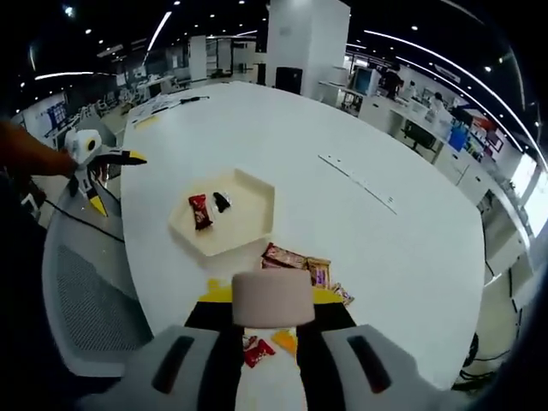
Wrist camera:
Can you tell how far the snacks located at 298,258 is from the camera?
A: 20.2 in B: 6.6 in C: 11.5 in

C

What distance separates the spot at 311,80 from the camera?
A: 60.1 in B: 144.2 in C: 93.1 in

C

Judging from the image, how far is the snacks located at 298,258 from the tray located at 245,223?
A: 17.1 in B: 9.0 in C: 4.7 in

C

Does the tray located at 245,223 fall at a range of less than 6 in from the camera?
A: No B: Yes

A

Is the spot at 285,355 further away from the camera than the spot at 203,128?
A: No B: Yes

A

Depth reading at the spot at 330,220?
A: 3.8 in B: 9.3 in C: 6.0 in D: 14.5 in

D

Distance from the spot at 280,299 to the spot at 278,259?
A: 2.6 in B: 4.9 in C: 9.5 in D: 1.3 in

C

